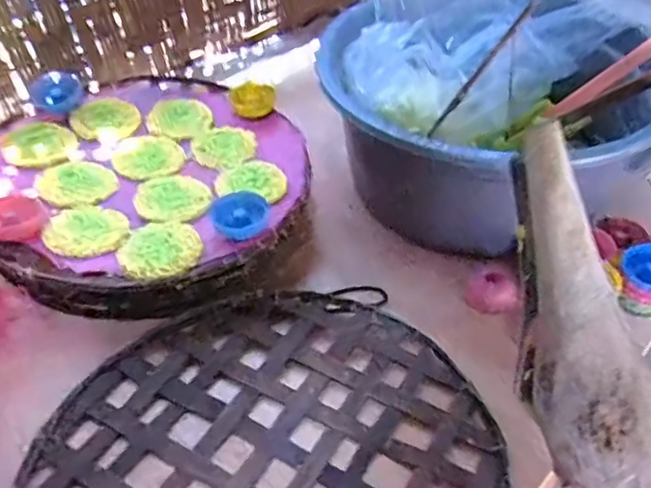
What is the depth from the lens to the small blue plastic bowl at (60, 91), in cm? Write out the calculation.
Edge pixels: (29, 94), (85, 94)
Physical size across the line of sight: about 7.0 cm
Apparent size = 85 - 29 = 56 px
Focal length: about 570 px
Depth = focal length * physical size / apparent size = 570 * 7.0 / 56 = 71.2 cm
